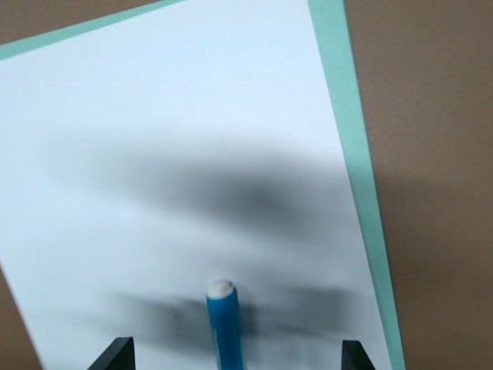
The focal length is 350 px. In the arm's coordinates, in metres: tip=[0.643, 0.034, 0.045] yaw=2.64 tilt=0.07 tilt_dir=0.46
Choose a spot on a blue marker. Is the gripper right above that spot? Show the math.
Blue marker: at (220, 298)
Where the gripper would land: (248, 307)
Error right in the picture ≈ -0.014 m
Error up in the picture ≈ 0.011 m
Picture right, in the arm's axes = (cos(yaw), sin(yaw)) = (cos(2.64), sin(2.64)) = (-0.877, 0.481)
Picture up, in the arm's axes = (-sin(yaw), cos(yaw)) = (-0.481, -0.877)
Move = error right * picture right + error up * picture up = -0.014 * (-0.877, 0.481) + 0.011 * (-0.481, -0.877) = (0.007, -0.016) m
Target = tip + move = (0.643, 0.034) + (0.007, -0.016) = (0.650, 0.018) m
Distance to move = sqrt(0.007^2 + (-0.016)^2) = 0.017 m
Lined up (within 0.02 m)? 0.017 < 0.02, so yes
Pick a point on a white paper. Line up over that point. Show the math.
White paper: at (158, 159)
Where the gripper would land: (248, 307)
Error right in the picture ≈ -0.048 m
Error up in the picture ≈ 0.088 m
Picture right, in the arm's axes = (cos(yaw), sin(yaw)) = (cos(2.64), sin(2.64)) = (-0.877, 0.481)
Picture up, in the arm's axes = (-sin(yaw), cos(yaw)) = (-0.481, -0.877)
Move = error right * picture right + error up * picture up = -0.048 * (-0.877, 0.481) + 0.088 * (-0.481, -0.877) = (0.000, -0.100) m
Target = tip + move = (0.643, 0.034) + (0.000, -0.100) = (0.643, -0.066) m
Distance to move = sqrt(0.000^2 + (-0.100)^2) = 0.100 m
Lined up to begin with (within 0.02 m)? 0.100 >= 0.02, so no
